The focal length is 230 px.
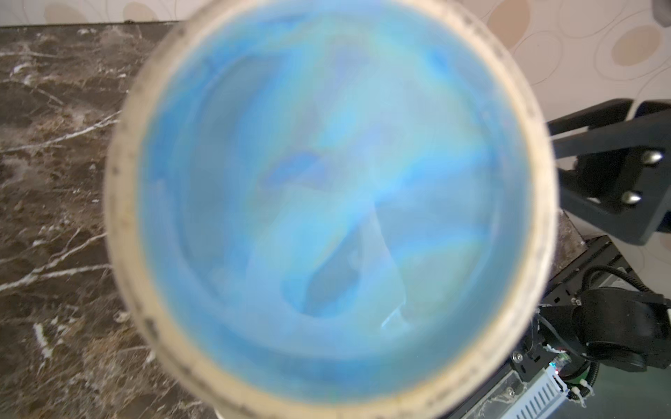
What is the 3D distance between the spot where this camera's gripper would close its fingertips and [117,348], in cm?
31.5

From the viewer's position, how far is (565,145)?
124mm

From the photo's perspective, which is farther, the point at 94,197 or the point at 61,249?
the point at 94,197

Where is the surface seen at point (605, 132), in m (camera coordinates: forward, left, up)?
(0.117, -0.137, 0.037)

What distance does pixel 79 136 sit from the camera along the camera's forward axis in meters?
0.340

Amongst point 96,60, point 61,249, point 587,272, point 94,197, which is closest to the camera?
point 61,249

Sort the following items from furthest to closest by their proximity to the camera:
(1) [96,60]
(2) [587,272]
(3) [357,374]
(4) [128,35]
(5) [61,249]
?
(2) [587,272], (4) [128,35], (1) [96,60], (5) [61,249], (3) [357,374]

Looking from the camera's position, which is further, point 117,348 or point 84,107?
point 84,107

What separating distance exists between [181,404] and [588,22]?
0.900 m

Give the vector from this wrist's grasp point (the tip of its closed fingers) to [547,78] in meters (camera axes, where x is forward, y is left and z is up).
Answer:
(0.449, -0.498, 0.337)

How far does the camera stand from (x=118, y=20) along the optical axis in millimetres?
447

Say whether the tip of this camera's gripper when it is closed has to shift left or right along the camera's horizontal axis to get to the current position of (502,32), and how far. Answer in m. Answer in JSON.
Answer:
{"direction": "right", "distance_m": 0.431}

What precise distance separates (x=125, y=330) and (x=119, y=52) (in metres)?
0.427

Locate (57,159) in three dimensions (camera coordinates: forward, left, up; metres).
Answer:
(0.323, 0.380, 0.066)

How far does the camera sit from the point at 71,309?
27.1 centimetres

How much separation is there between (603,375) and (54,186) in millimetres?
875

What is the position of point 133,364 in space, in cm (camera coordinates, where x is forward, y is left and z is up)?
(26.6, 22.6, -16.4)

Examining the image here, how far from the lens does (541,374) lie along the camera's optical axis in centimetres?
36.7

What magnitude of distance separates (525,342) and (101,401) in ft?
1.872

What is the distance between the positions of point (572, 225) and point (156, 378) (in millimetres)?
786

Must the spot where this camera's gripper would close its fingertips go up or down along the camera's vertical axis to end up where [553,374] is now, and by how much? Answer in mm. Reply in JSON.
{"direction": "down", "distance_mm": 193}

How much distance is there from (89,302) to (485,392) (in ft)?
1.752

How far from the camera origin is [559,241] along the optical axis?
492 mm

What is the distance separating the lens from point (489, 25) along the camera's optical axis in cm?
61.2

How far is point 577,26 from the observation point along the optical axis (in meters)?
0.481

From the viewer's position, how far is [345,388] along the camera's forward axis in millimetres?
64

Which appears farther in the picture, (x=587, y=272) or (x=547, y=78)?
(x=547, y=78)
